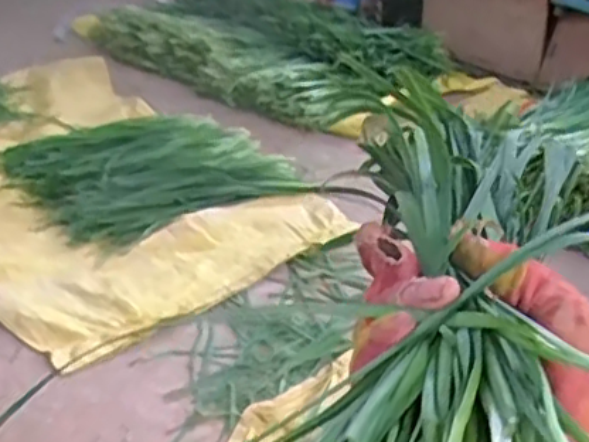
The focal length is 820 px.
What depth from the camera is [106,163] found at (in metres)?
1.342

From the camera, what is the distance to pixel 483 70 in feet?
6.636

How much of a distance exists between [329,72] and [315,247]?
0.531 metres

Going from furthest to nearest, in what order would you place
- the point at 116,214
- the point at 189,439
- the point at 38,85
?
the point at 38,85 → the point at 116,214 → the point at 189,439

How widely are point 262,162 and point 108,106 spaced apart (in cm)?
43.7

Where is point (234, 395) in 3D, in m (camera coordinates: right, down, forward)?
(-0.070, 0.204, 0.960)

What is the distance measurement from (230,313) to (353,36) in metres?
0.852

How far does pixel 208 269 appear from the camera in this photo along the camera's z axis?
3.861 ft

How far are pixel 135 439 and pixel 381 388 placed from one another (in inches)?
26.92

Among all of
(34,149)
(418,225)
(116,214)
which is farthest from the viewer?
(34,149)

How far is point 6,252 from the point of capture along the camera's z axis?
1197 mm

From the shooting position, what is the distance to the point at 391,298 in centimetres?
32.1

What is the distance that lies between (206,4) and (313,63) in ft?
1.407

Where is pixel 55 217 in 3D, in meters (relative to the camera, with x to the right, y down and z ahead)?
(-0.363, -0.005, 1.264)

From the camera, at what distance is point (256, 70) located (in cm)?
166.6

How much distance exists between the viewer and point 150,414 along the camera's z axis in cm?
94.6

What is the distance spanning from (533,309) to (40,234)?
1.021 meters

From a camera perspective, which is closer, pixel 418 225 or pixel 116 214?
pixel 418 225

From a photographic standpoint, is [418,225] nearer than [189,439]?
Yes

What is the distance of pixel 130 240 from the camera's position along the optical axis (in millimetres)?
1218

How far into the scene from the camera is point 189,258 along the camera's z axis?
1.202m

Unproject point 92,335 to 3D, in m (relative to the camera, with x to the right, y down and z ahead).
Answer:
(-0.251, 0.142, 1.030)
